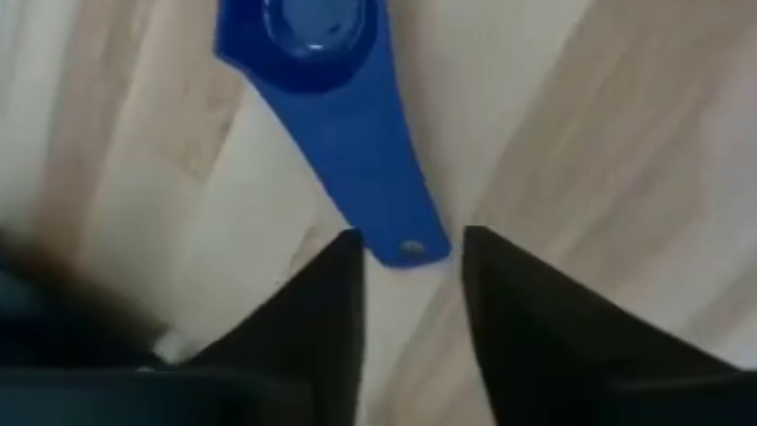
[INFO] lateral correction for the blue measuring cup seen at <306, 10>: left
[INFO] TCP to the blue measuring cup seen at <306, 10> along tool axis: 104 millimetres
